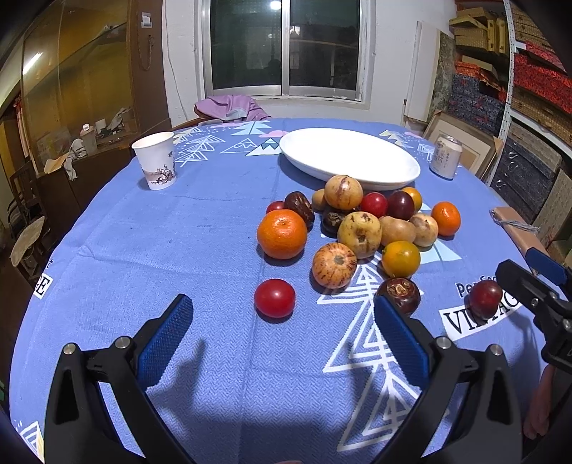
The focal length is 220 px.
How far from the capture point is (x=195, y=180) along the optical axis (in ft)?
1.109

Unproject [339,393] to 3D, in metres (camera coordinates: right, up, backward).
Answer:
(0.039, -0.107, -0.117)

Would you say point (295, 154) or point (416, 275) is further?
point (295, 154)

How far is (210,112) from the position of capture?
3.358 ft

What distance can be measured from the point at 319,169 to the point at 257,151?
0.199 meters

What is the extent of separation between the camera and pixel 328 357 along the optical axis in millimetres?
140

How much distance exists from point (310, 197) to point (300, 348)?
0.662ft

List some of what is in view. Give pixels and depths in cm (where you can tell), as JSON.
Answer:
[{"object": "drink can", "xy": [445, 157], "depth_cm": 35.2}, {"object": "empty white plate", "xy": [350, 157], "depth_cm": 39.6}, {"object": "small red tomato", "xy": [274, 298], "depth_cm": 15.3}, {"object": "paper cup", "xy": [156, 161], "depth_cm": 28.6}, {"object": "dark brown fruit", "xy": [399, 294], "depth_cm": 15.6}, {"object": "dark red plum", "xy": [485, 298]}]

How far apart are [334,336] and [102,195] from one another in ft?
1.400

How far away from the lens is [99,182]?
0.883 m

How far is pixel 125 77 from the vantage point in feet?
2.230

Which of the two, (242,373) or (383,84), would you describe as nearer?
(242,373)

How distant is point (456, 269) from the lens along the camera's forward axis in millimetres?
196

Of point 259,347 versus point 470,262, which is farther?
point 470,262

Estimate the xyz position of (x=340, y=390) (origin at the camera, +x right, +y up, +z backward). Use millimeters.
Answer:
(39, -106, -119)

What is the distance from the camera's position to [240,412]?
0.353 feet

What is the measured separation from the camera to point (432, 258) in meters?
0.210

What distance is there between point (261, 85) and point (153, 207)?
1440 mm
